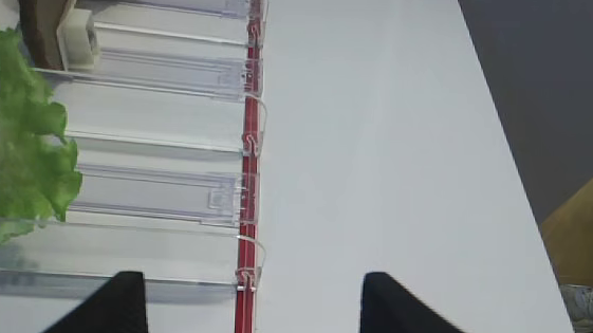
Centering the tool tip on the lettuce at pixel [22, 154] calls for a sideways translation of 11.8 centimeters to the left.
